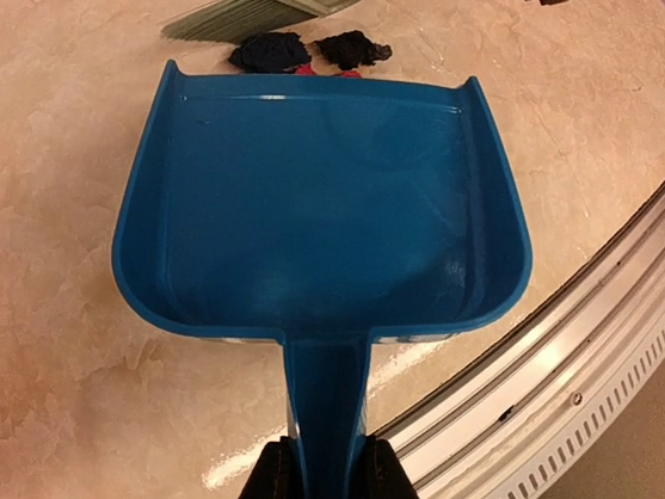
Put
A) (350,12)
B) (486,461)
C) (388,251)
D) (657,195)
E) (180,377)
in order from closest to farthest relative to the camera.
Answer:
(388,251), (180,377), (486,461), (350,12), (657,195)

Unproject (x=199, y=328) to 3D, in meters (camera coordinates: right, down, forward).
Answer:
(-0.030, 0.018, 0.092)

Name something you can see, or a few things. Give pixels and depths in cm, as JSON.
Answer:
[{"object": "paper scraps", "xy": [272, 53], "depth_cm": 26.5}, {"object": "blue dustpan", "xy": [319, 201], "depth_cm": 13.6}]

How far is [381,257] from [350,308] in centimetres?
1.9

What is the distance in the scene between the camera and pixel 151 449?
22.9 cm

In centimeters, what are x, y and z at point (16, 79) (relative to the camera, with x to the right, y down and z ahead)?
(-24.2, -13.1, 24.2)

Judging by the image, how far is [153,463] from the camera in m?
0.227

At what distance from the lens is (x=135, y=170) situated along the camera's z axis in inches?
4.45

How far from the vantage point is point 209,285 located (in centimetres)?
12.2

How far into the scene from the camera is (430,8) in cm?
31.6

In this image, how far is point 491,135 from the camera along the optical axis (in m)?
0.135

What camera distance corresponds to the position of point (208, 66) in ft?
0.891

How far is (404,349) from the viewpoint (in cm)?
26.9

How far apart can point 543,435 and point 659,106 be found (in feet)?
1.268

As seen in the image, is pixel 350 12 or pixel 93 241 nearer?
pixel 93 241

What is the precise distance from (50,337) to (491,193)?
26.2cm

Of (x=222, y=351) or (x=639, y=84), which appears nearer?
(x=222, y=351)

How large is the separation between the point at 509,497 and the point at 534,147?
27.8 cm
